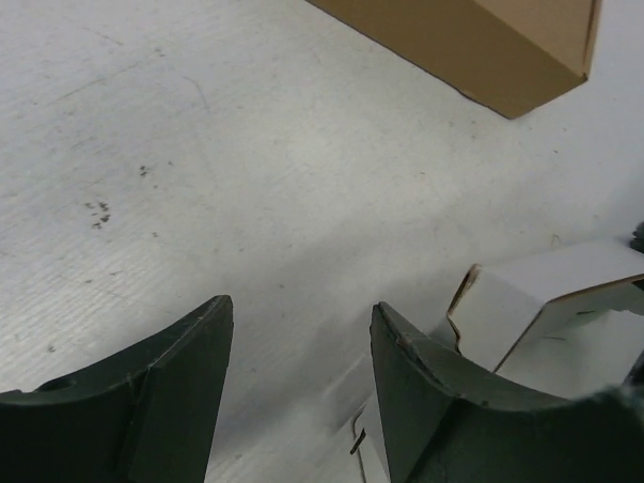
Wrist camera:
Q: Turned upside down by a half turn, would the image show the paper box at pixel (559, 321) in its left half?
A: yes
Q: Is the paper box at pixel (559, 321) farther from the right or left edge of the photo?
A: left
